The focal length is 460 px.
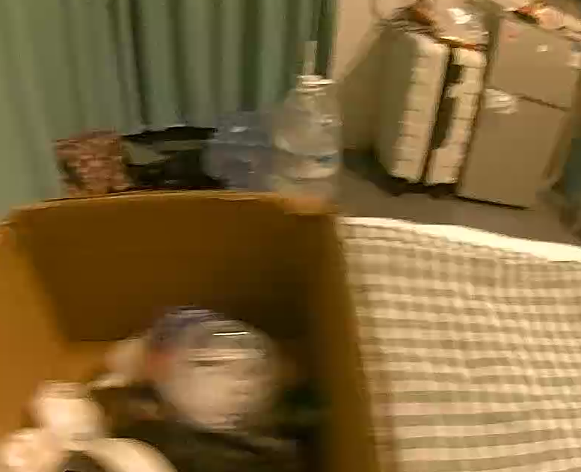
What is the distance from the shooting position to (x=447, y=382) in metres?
0.351

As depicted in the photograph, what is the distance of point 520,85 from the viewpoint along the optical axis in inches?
58.86

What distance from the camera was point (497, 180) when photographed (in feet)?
5.706

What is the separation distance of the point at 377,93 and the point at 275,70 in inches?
17.27

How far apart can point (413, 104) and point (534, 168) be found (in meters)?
0.597

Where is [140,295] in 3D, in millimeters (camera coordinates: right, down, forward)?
(-108, 40, 320)

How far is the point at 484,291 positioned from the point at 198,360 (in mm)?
313

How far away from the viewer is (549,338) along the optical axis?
40.6 cm

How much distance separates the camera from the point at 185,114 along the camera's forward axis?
2037mm

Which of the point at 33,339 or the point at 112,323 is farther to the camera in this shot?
the point at 112,323

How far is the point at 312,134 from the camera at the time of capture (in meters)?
1.489

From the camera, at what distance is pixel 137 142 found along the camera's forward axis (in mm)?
1969

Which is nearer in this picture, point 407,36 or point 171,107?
point 407,36

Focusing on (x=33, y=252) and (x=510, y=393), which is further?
(x=510, y=393)

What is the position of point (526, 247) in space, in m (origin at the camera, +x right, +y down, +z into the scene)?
(0.280, 0.000, 0.501)

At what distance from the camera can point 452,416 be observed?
12.89 inches

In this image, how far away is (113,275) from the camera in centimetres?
30.6

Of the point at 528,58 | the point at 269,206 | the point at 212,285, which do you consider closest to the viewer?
the point at 269,206

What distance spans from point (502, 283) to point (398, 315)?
13.3cm

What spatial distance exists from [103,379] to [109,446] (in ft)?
0.297

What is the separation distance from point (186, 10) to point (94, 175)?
823 mm

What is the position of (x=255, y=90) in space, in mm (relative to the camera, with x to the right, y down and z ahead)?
(-145, -646, 1962)

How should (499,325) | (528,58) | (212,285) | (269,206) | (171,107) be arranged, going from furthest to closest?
(171,107) > (528,58) > (499,325) > (212,285) > (269,206)
